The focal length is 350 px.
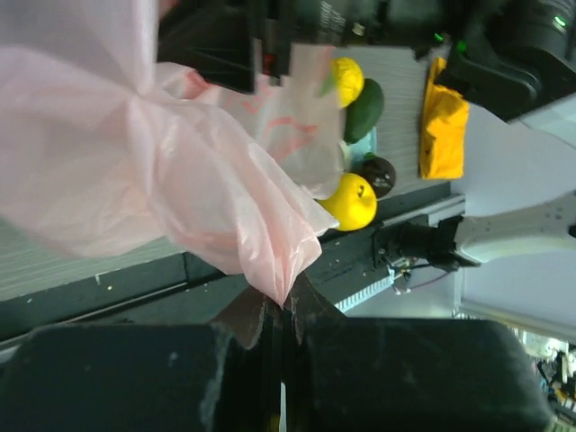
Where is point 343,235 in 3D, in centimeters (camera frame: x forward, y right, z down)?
(57.6, 8.9, 2.8)

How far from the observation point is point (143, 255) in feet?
1.16

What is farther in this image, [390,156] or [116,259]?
[390,156]

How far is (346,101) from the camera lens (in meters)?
0.46

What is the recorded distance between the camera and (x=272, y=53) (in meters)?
0.23

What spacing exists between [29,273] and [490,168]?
0.90 meters

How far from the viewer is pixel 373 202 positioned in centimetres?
48.2

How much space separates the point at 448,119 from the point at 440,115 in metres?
0.02

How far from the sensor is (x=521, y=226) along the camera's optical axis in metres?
0.49

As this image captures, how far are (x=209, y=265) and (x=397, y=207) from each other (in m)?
0.42

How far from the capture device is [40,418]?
29mm

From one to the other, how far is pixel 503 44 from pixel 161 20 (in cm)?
21.3

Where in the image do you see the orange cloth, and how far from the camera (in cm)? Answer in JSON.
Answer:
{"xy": [443, 126], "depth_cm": 68.6}

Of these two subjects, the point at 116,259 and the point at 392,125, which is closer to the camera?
the point at 116,259

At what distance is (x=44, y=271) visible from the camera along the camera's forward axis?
0.30m

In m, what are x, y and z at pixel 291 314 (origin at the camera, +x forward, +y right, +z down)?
(0.085, 0.001, 0.023)

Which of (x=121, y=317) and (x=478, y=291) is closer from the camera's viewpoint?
(x=121, y=317)

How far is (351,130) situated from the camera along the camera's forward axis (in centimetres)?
49.7
